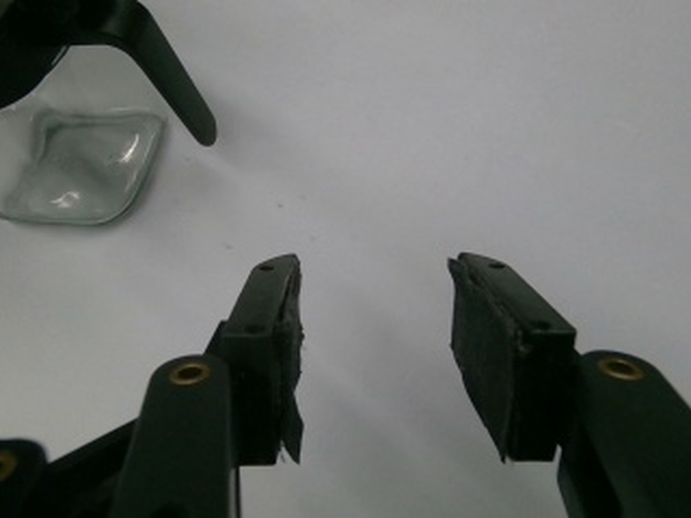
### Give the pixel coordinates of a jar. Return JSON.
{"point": [65, 139]}

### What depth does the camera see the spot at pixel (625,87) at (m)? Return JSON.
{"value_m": 0.214}

